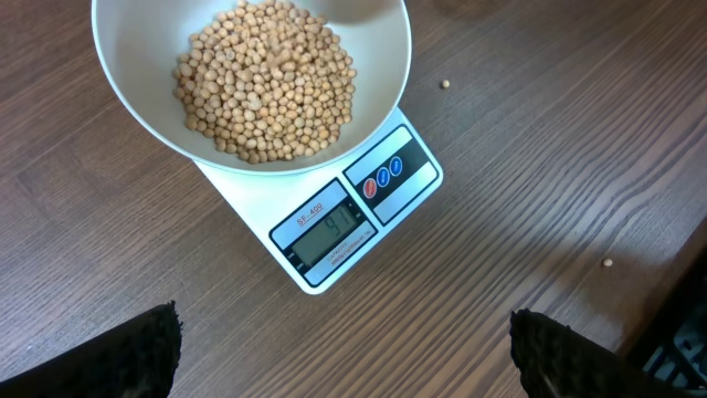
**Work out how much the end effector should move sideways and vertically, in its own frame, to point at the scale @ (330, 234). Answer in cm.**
left by 1.8 cm, then down by 7.2 cm

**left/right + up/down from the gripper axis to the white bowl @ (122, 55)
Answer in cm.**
left by 12.0 cm, then up by 5.8 cm

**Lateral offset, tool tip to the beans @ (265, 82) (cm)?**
left by 6.1 cm

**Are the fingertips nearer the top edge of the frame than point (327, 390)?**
yes

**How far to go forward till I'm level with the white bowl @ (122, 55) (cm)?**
12.7 cm

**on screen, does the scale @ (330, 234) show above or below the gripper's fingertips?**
above

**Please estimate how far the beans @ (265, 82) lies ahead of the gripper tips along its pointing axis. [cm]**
18.6 cm

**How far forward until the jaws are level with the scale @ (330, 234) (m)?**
0.163 m

